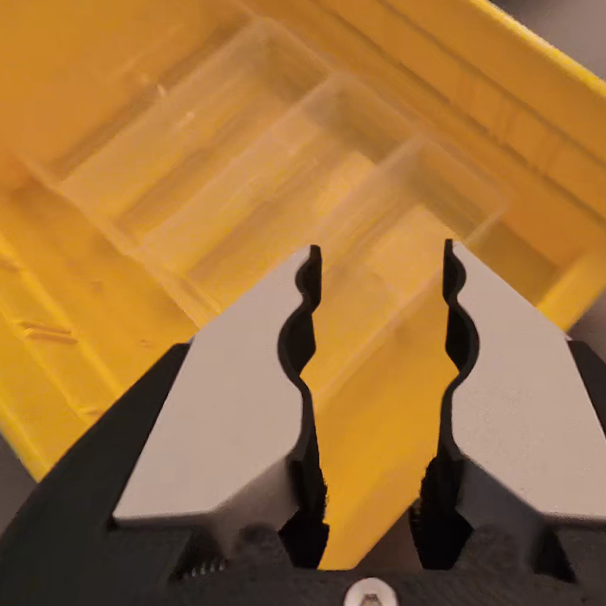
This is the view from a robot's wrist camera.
Please determine how far apart the yellow cabinet near (17, 27) and the point at (274, 428) are. Reply in plain English.
Answer: It's about 26.4 cm.
Can you see whether the yellow cabinet near (17, 27) or the point at (300, 540) is farther from the camera? Reply in plain English.
Answer: The more distant is the yellow cabinet near (17, 27).
Say the depth of the point at (274, 428). Reply in plain English.
Answer: It's 7.8 cm away.
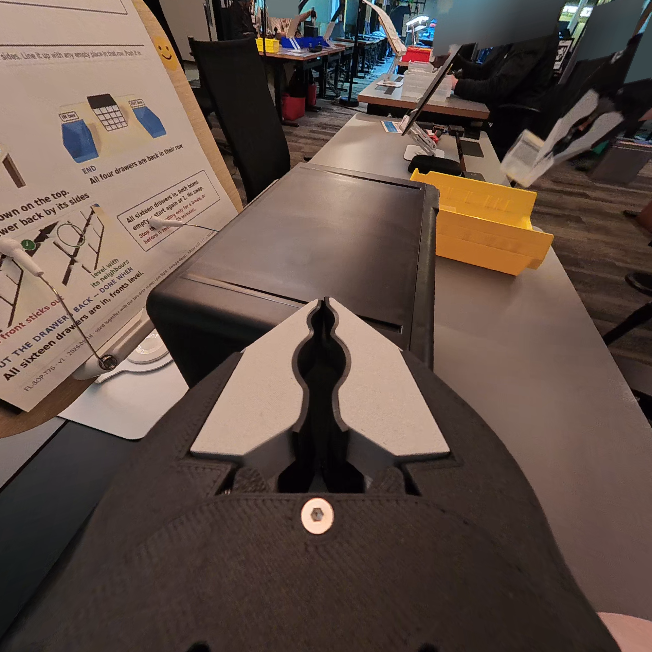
Please determine how far apart the black chair near (240, 105) and the yellow bin near (487, 228) are. Reply in plain English.
Answer: It's about 83.2 cm.
Can you see whether the stand near (424, 141) or the black chair near (240, 105) is farther from the camera? Reply in plain English.
Answer: The more distant is the stand.
Say the depth of the grey table near (510, 352). Reply in plain English.
Answer: It's 43.0 cm away.
